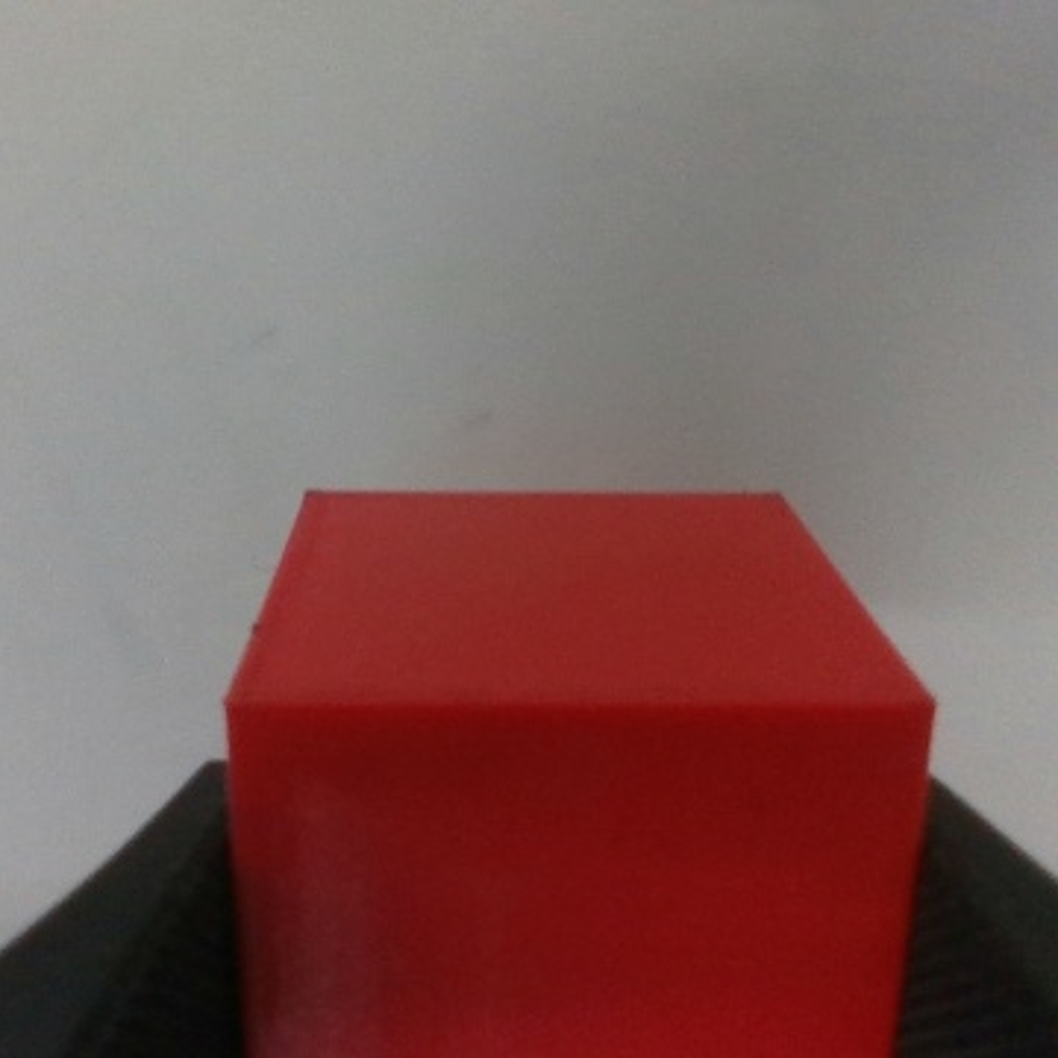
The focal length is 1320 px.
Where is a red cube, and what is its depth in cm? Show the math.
Position in the image: (583, 706)
Edge pixels: (230, 775), (924, 775)
Span in pixels = 924 - 230 = 694 px
Physical span ~ 5.3 cm
Depth = focal length * physical span / span in pixels = 1320 * 5.3 / 694 = 10.1 cm
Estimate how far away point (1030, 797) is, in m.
0.178
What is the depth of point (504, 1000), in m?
0.105
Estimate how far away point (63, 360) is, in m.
0.173
